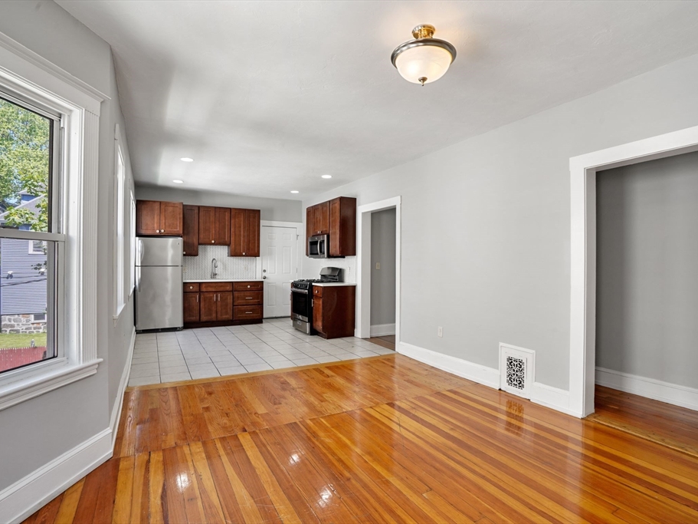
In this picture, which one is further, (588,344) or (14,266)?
(588,344)

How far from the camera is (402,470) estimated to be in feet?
7.05

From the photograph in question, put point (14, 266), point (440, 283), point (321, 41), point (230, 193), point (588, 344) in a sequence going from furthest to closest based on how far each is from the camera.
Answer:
point (230, 193) > point (440, 283) > point (588, 344) > point (321, 41) > point (14, 266)

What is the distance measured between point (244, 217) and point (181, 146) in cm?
309

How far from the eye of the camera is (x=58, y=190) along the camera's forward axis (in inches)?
78.6

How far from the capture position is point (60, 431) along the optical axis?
6.35 feet

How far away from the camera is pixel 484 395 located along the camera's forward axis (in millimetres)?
3373

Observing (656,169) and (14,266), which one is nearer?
(14,266)

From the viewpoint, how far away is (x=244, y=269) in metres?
7.63

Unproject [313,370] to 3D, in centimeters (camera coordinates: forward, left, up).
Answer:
(411, 39, -120)

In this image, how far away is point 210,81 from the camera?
108 inches

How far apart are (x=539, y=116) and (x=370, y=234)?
10.1 feet

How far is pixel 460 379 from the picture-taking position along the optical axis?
3.85 metres

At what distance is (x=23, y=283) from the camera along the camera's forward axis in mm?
1834

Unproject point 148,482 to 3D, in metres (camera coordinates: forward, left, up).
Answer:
(2.00, 1.09, -1.19)

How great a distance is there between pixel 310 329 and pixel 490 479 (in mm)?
4238

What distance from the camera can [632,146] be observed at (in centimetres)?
260

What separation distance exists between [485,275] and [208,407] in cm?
282

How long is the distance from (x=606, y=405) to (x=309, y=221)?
17.4 feet

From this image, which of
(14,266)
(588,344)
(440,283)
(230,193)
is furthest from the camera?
(230,193)

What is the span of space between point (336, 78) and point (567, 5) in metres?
1.44

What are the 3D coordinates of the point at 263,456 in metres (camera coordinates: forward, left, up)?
(2.30, 0.53, -1.21)
